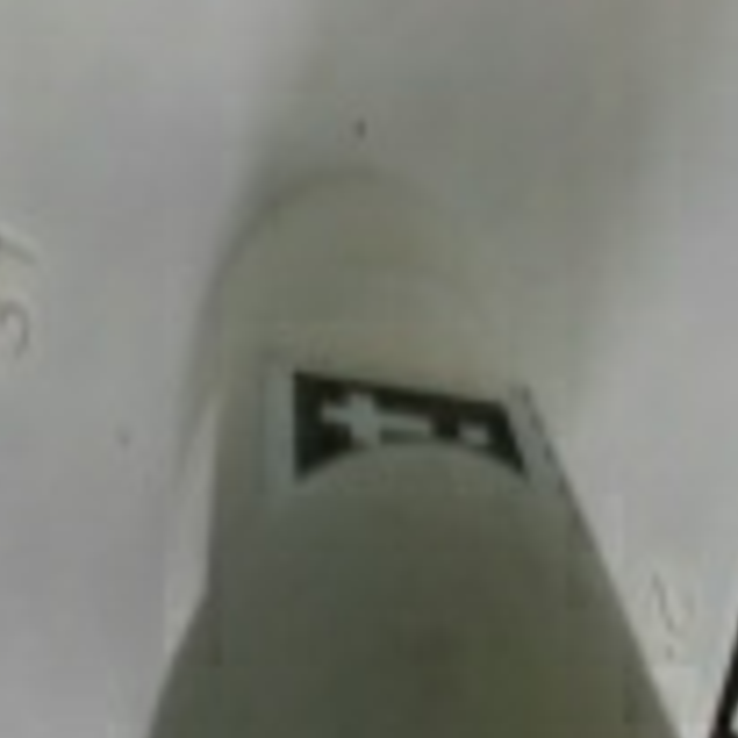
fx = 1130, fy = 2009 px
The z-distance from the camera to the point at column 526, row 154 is 13.0 centimeters.
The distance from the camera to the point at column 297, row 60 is 14.1 centimeters.
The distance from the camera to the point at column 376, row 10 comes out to 14.2 centimeters.
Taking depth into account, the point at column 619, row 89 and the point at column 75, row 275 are 6.9 centimeters apart.
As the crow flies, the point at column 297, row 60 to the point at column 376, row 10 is 1.1 centimeters.
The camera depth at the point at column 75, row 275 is 14.3 centimeters.
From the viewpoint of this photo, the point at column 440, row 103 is 13.6 centimeters away.
